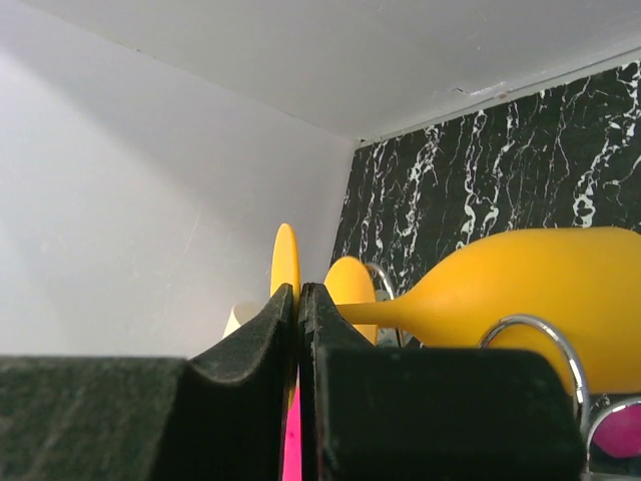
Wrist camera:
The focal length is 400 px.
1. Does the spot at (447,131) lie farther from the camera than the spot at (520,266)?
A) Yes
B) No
A)
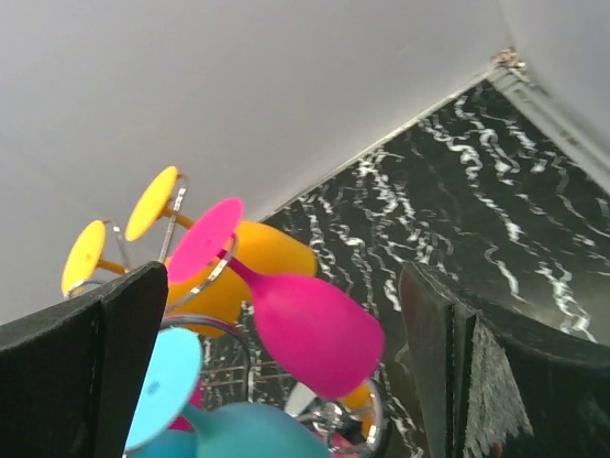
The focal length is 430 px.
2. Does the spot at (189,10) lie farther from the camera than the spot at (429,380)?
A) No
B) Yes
B)
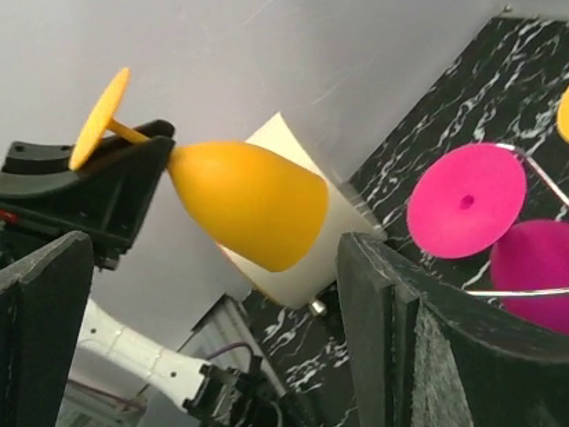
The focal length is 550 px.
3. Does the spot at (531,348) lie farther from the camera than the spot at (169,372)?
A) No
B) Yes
A)
